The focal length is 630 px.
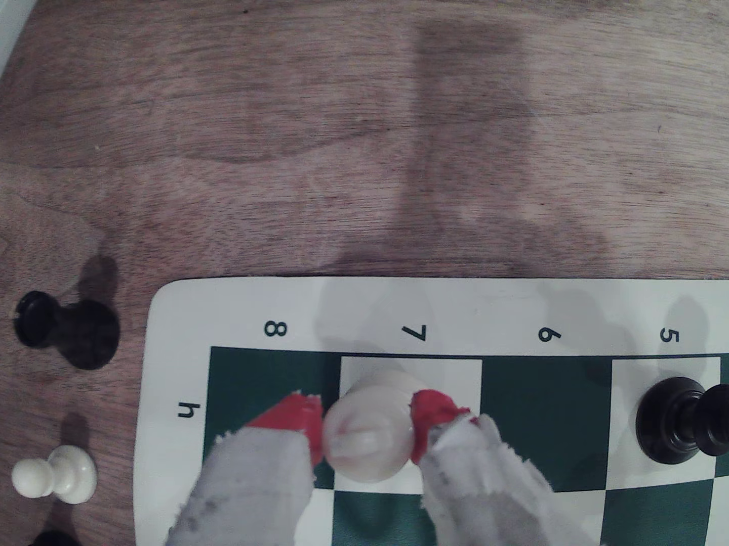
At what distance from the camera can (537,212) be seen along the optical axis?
172 millimetres

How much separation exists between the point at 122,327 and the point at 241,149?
0.066 meters

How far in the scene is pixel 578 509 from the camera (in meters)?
0.150

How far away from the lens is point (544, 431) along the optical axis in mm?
156

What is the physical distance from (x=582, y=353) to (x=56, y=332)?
142 mm

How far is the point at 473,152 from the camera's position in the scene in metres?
0.179

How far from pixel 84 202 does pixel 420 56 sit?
120 millimetres

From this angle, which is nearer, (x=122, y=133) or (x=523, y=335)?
(x=523, y=335)

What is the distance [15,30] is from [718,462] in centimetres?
34.8

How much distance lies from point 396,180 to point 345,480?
8.6 centimetres

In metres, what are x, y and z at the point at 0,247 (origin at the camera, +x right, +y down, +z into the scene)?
(-0.131, -0.010, 0.190)

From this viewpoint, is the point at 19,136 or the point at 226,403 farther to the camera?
the point at 19,136

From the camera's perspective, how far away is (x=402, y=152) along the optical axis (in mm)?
181

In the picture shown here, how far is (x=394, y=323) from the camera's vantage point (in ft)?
0.550

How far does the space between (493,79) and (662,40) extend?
0.228 ft

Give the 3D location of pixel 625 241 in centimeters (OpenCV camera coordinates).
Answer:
(7.6, -0.9, 16.7)

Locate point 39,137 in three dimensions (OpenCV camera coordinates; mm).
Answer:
(-121, -52, 199)

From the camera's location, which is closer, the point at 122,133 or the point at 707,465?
the point at 707,465

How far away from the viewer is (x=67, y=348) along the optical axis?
15.8 cm

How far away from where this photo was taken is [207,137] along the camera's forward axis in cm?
19.0

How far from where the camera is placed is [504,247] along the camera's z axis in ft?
0.560
